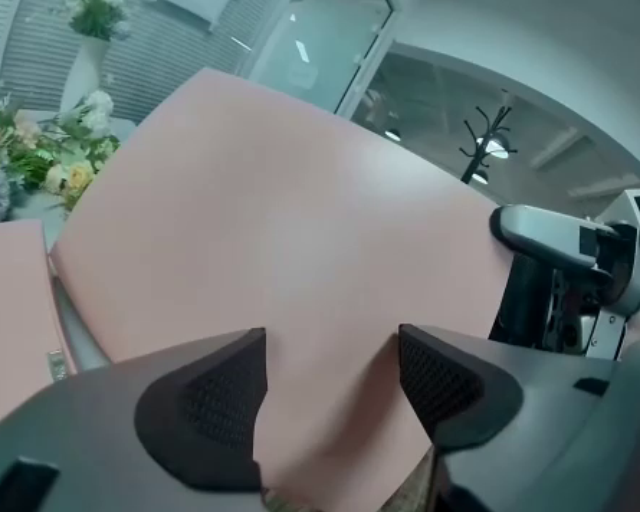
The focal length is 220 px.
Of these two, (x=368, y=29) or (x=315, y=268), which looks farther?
(x=368, y=29)

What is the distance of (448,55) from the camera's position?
3.721 ft

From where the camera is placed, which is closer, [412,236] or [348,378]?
[348,378]

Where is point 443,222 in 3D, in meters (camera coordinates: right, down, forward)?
(0.076, -0.019, 0.120)

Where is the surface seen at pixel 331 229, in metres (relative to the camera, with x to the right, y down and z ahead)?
(0.006, -0.013, 0.106)

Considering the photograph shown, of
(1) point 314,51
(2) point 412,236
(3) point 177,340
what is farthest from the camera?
(1) point 314,51

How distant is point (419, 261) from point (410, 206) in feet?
0.11

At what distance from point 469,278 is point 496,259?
1.04 inches

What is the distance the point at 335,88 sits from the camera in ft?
4.99

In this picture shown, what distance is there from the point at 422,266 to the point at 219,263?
0.11 metres

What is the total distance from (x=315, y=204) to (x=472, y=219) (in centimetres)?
10.2

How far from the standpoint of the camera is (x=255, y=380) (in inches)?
3.37

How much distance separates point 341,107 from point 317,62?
1.414ft

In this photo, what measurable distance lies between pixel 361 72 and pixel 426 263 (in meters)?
2.05

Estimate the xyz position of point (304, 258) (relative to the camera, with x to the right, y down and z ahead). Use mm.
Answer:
(-8, 1, 104)

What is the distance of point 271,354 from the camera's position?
9.8 cm

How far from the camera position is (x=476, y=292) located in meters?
0.11

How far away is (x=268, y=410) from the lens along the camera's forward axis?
3.62 inches

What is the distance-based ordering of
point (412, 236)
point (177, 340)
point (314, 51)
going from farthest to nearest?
point (314, 51) > point (412, 236) > point (177, 340)

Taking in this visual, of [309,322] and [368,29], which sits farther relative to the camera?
[368,29]

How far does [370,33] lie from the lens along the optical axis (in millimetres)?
1263

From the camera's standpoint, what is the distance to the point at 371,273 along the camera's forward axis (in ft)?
0.34

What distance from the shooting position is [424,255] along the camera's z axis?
4.55 inches
